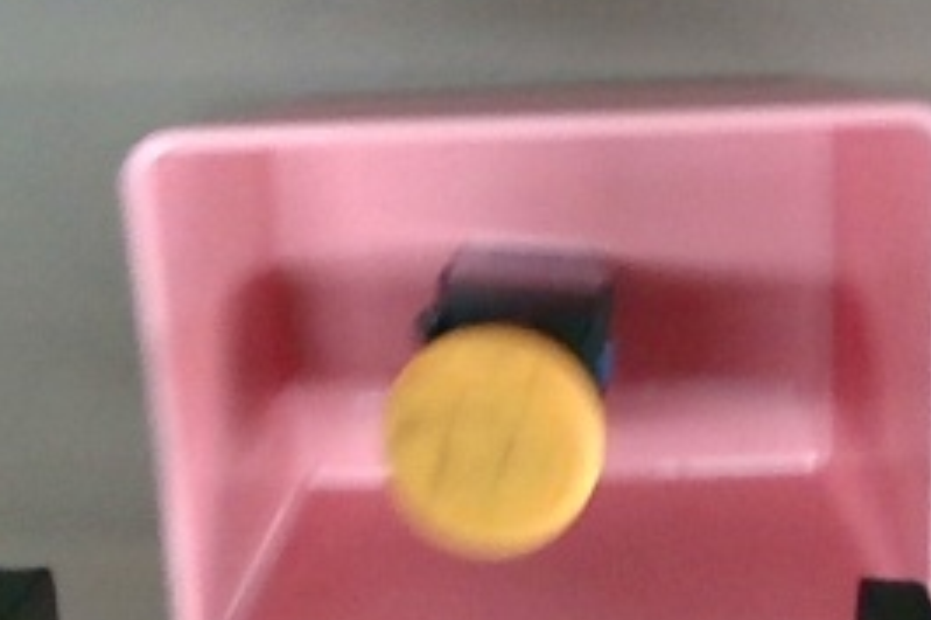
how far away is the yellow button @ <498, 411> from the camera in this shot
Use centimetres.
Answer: 23.2
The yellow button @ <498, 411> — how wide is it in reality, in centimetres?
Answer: 3.7
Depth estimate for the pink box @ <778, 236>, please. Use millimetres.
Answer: 309
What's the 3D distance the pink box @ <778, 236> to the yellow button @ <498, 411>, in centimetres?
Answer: 10.1
